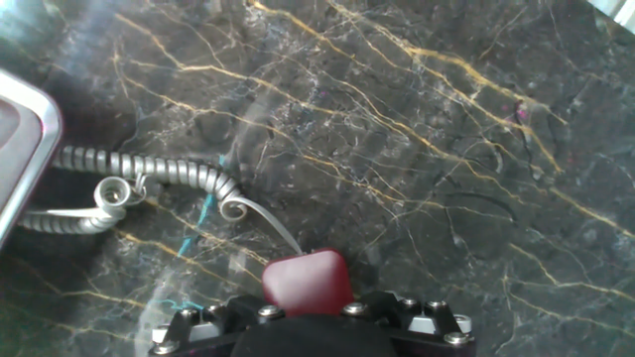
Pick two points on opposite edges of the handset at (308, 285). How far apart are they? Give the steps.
True size ≈ 4.6 cm
Edge pixels: (265, 295), (349, 277)
Size in the image = √((349 − 265)² + (295 − 277)²) = 86 px
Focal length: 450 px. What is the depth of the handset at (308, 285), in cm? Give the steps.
Depth = focal length × true size / size in the image = 450 × 4.6 / 86 = 24.1 cm
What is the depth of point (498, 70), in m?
0.250
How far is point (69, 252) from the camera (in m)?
0.250
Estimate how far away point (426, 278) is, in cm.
26.8
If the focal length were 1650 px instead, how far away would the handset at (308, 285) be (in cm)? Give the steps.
Depth = focal length × true size / size in the image = 1650 × 4.6 / 86 = 88.3 cm
